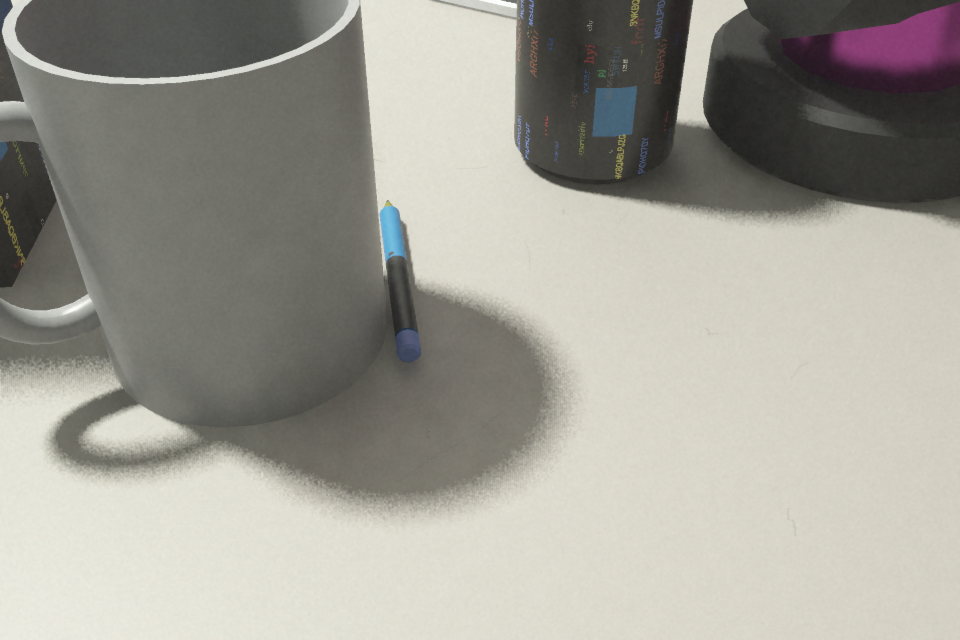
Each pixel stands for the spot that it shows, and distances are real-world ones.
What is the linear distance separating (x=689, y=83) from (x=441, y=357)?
0.23 meters

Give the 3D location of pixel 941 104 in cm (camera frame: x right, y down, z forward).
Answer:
(17.8, -8.3, 37.5)

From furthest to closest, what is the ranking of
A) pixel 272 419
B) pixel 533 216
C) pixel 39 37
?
pixel 533 216 → pixel 272 419 → pixel 39 37

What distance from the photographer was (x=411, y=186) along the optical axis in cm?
39.7

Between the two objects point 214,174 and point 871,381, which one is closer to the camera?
point 214,174

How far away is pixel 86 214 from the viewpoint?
0.25 m

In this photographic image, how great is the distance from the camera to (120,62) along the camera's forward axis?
0.30 m

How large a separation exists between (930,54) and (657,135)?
4.21 inches

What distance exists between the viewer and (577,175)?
39.0 centimetres

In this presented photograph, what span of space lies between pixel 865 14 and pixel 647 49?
78 millimetres

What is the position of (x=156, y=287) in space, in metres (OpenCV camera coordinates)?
(-0.086, -0.009, 0.261)

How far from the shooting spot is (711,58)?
1.385 feet

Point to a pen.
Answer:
(399,285)

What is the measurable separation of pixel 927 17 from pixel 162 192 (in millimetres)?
286

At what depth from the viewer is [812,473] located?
0.914 feet

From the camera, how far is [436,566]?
0.836 feet

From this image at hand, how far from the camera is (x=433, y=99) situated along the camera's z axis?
455mm

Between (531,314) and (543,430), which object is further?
(531,314)
